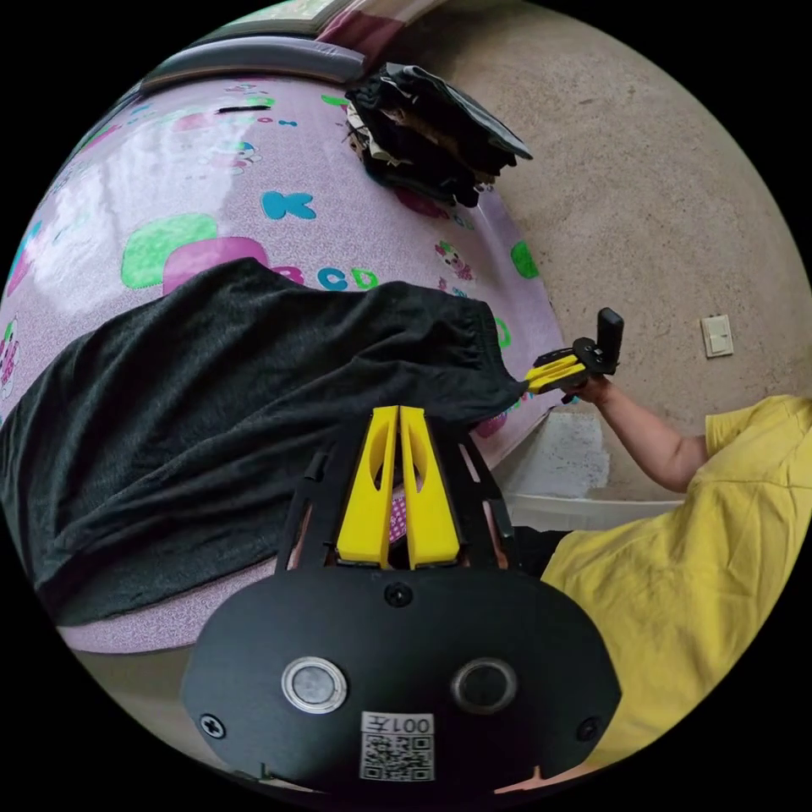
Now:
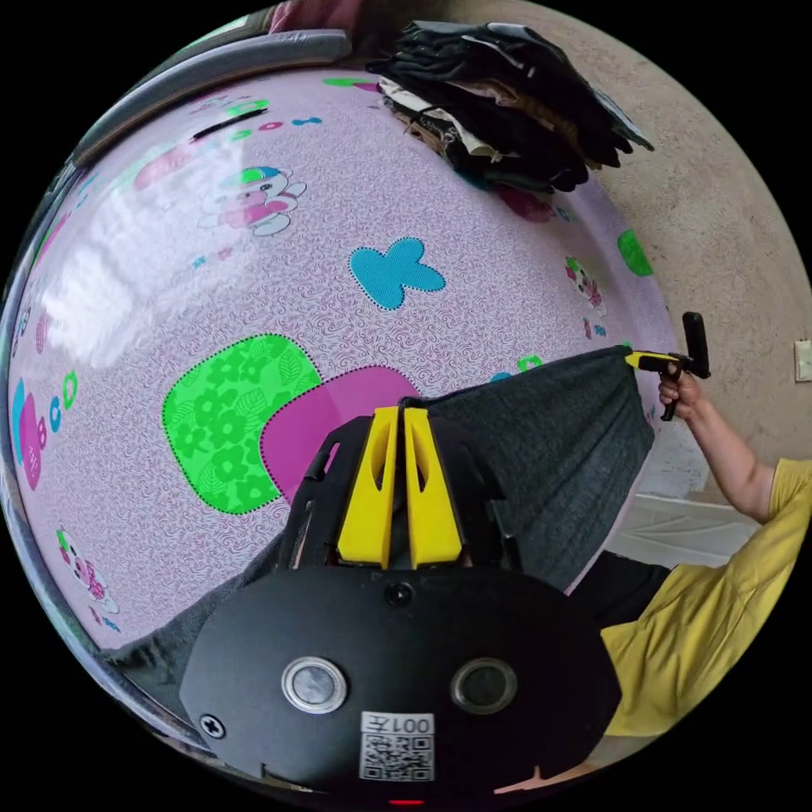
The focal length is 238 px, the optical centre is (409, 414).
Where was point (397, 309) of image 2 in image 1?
[276, 220]
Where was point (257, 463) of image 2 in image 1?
[161, 264]
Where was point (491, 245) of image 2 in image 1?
[365, 211]
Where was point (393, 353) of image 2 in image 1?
[262, 236]
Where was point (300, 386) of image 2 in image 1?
[204, 237]
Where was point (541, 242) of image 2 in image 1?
[417, 223]
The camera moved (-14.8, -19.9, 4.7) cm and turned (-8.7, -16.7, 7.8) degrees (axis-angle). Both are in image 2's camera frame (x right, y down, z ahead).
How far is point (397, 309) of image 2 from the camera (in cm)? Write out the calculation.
In image 1: (276, 220)
Lens distortion: too large to triangulate
Depth by eye ≈ 20.2 cm
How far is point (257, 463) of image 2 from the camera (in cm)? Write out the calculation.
In image 1: (161, 264)
Lens distortion: too large to triangulate
Depth by eye ≈ 15.4 cm
